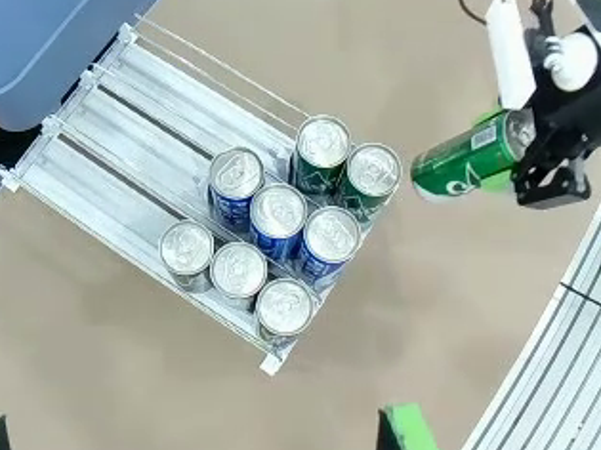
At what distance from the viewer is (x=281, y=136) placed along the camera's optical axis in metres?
0.78

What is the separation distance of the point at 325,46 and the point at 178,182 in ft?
0.80

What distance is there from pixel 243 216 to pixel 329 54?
266mm

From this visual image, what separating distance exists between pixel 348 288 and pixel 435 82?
0.902ft

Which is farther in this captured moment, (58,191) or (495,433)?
(495,433)

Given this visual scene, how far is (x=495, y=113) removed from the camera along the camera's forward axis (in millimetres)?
567

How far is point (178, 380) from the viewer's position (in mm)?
710

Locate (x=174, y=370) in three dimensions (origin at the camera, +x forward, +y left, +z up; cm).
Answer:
(71.2, 13.2, -15.6)

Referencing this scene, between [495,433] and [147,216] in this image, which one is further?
[495,433]

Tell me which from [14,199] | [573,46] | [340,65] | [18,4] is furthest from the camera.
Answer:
[340,65]

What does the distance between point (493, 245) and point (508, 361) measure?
133 millimetres

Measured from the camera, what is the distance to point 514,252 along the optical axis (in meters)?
0.77

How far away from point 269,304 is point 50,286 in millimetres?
272

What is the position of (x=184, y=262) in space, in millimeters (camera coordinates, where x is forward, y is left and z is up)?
(617, 105, -34)

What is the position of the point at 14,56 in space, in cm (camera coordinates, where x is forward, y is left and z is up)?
(51.9, 23.3, 14.0)

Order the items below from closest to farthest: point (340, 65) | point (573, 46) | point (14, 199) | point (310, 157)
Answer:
point (573, 46) < point (310, 157) < point (14, 199) < point (340, 65)

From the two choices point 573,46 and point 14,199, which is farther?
point 14,199

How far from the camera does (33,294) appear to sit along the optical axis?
71.8 cm

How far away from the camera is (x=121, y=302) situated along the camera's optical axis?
2.378 feet

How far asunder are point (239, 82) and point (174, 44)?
0.10m

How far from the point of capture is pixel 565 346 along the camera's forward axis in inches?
35.03

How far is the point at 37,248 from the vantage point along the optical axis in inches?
28.79

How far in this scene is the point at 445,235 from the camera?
2.531 ft
